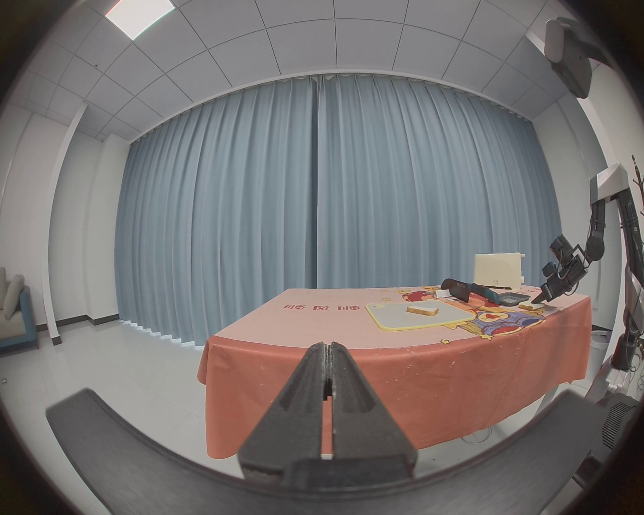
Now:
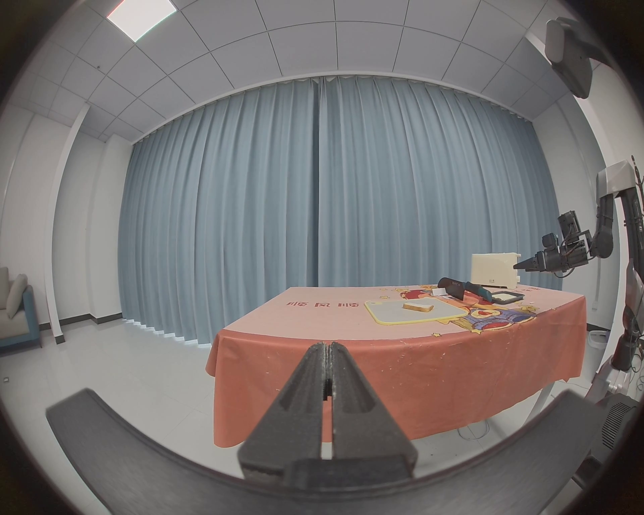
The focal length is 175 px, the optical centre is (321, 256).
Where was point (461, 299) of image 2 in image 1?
[466, 301]
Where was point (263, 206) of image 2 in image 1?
[260, 206]
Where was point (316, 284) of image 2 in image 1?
[315, 285]
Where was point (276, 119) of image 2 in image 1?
[275, 118]
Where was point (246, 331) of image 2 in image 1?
[238, 338]
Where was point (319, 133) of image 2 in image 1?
[318, 131]
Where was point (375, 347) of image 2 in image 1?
[379, 356]
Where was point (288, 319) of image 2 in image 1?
[284, 323]
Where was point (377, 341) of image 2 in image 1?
[381, 350]
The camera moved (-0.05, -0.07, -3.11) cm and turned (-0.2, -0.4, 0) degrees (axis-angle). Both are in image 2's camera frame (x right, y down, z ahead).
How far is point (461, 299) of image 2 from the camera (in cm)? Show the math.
Same point in image 1: (466, 301)
Lens distortion: too large to triangulate
Estimated depth ≈ 47.9 cm
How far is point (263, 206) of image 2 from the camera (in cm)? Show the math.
Same point in image 1: (260, 206)
Lens distortion: small
Corrected for the turn = (260, 206) rotated by (0.2, 0.4, 0) degrees = (261, 205)
Shift in x = 261 - 263 = -2 px, too small to triangulate
Estimated depth ≈ 138.1 cm
